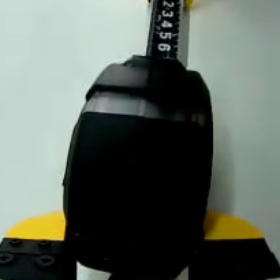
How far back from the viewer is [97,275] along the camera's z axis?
0.14 m

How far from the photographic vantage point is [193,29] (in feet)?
0.64

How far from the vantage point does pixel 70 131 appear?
0.17 m

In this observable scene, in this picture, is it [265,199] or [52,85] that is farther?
[52,85]

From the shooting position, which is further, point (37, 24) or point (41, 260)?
point (37, 24)

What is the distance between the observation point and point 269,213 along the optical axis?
147mm

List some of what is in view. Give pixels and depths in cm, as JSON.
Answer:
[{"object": "black tape measure", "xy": [138, 160], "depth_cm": 8.4}]

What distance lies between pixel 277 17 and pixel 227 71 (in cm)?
7.3

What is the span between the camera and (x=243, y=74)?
17.8 cm

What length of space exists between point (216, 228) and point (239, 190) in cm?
6.1

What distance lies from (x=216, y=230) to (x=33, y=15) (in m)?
0.21

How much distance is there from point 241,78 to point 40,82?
5.32 inches

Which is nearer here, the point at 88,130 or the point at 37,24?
the point at 88,130

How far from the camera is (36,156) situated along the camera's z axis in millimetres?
168

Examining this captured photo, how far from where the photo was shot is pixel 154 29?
0.19 meters

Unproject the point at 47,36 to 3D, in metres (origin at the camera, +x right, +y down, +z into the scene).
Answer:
(-0.072, -0.077, 0.201)

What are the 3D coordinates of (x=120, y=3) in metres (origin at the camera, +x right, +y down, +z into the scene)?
(-0.016, -0.106, 0.208)

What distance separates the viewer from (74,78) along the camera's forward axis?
0.18 metres
